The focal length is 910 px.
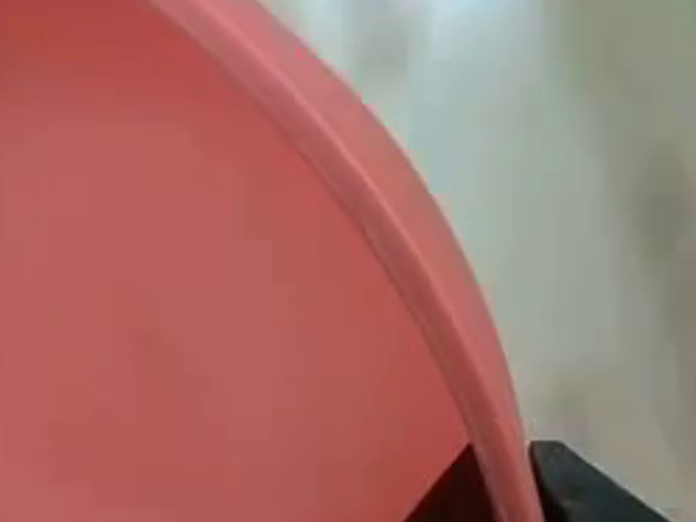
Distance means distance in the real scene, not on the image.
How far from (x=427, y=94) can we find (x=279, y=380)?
236mm

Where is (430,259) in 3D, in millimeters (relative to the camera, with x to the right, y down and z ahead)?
(7, 0, 78)

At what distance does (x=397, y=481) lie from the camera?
117mm

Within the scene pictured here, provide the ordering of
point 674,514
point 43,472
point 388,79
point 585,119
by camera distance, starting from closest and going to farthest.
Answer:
point 43,472, point 674,514, point 585,119, point 388,79

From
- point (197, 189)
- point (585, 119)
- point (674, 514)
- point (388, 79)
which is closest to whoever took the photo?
point (197, 189)

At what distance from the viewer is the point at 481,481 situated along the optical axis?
89 mm

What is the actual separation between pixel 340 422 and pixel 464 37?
0.813ft

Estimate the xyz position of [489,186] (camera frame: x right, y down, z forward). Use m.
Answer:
(0.051, -0.026, 0.325)

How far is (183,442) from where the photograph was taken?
132 mm

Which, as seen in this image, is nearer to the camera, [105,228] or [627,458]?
[105,228]

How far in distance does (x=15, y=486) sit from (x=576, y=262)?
21.4cm

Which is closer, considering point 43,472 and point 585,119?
point 43,472

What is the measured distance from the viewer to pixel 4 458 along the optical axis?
140 millimetres

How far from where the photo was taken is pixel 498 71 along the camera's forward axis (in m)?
0.333

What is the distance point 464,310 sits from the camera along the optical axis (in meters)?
0.080

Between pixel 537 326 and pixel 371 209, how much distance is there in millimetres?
243

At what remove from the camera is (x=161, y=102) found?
114 mm

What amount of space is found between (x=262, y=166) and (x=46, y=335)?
0.044 m

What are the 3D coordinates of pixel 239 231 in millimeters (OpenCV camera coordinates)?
(-13, -3, 117)

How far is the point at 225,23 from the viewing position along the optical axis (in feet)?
0.246

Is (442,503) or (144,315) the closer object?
(442,503)

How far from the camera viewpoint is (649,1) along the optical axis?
12.52 inches
